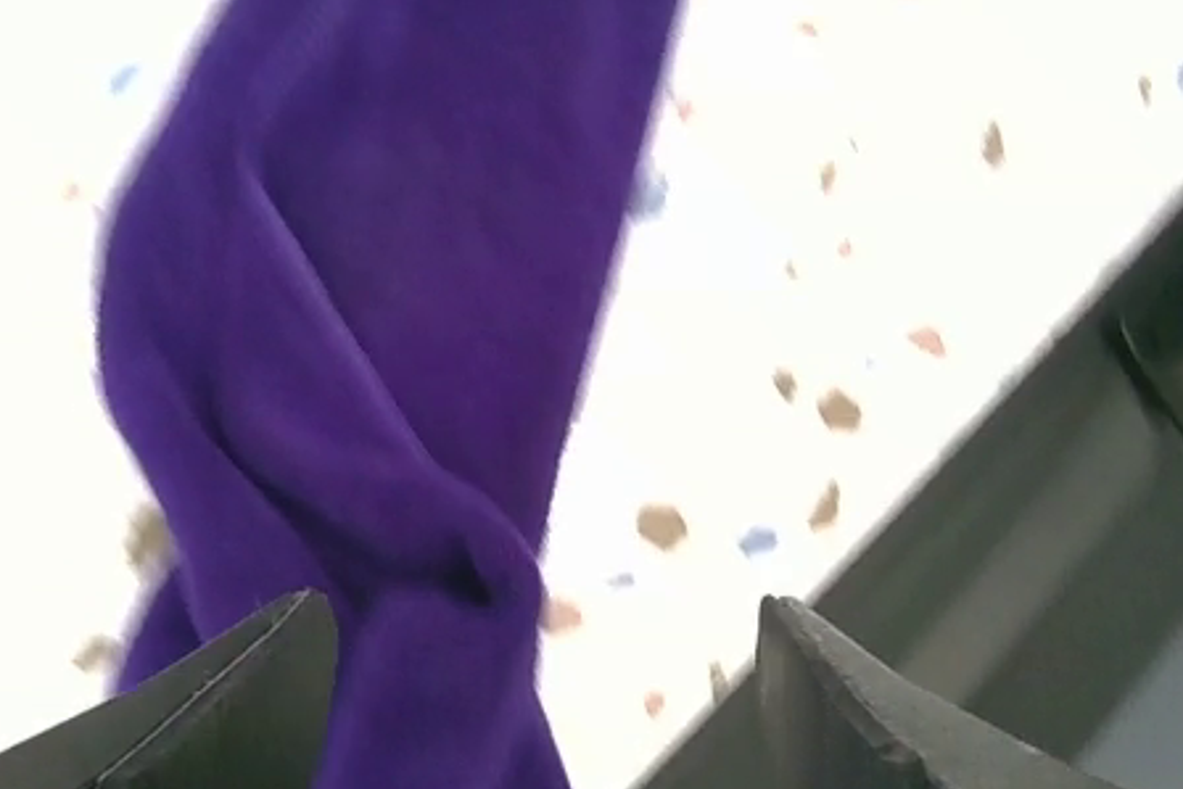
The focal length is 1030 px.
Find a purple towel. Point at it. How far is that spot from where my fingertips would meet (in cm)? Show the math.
Where the fingertips would meet: pixel (541, 616), depth ≈ 14.8 cm
Purple towel: pixel (365, 228), depth ≈ 27.2 cm
Forward = object depth − fingertip depth = 27.2 − 14.8 = 12.4 cm
Right of the fingertips ≈ -5.3 cm
Down from the fingertips ≈ -8.2 cm
Straight-line distance = √(forward² + right² + down²) = √(12.4² + (-5.3)² + (-8.2)²) = 15.8 cm
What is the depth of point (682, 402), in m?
0.308
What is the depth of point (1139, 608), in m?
0.358
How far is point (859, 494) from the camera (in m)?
0.328
